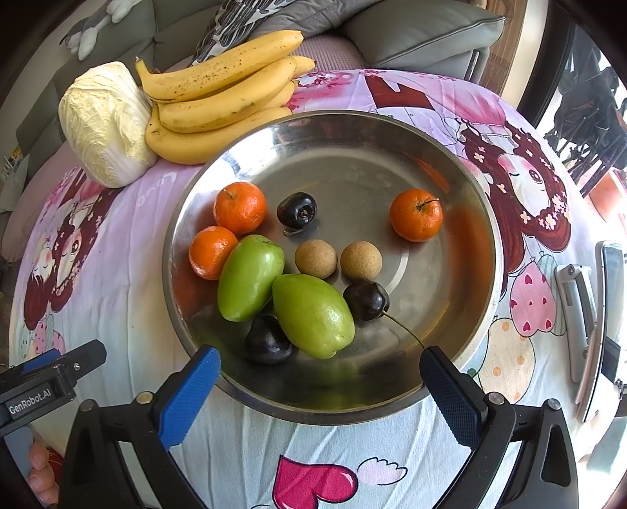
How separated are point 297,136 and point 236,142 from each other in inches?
2.18

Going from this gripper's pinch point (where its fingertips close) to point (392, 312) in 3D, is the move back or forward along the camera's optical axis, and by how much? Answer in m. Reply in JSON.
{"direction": "forward", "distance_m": 0.020}

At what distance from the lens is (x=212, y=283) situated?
0.16m

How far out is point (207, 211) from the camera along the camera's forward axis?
175 mm

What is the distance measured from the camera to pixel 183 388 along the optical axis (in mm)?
71

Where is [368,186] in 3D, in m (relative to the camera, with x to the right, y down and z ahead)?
(0.041, -0.073, 0.185)

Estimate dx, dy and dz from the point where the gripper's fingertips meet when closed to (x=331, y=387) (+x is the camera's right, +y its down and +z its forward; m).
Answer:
(0.007, 0.028, 0.000)

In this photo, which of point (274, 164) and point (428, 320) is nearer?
point (428, 320)

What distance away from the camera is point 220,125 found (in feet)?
0.63

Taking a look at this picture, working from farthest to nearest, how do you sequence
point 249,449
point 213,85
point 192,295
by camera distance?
point 213,85
point 192,295
point 249,449

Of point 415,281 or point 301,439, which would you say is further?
point 415,281

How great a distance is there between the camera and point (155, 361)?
0.480ft

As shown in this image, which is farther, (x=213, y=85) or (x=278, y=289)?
(x=213, y=85)

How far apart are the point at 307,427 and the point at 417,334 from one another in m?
0.09

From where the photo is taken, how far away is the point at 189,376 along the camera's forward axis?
7.7 centimetres

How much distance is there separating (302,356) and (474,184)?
17.0cm

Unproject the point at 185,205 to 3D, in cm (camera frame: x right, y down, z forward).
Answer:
(-10.2, -5.5, 16.1)

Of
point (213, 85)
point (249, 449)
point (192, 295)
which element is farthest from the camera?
point (213, 85)

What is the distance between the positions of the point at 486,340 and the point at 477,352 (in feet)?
0.04

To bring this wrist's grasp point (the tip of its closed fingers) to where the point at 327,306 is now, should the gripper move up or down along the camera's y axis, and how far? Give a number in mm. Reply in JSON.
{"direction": "up", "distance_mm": 21}

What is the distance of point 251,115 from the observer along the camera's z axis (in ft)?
0.68

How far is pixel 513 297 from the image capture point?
140 mm

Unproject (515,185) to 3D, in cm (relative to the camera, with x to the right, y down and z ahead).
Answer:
(20.1, -9.2, 17.0)

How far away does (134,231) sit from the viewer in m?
0.19

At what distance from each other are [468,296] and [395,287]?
0.164ft

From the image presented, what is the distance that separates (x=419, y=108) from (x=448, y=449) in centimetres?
34.3

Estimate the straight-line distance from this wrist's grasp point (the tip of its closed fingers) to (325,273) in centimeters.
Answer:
4.2
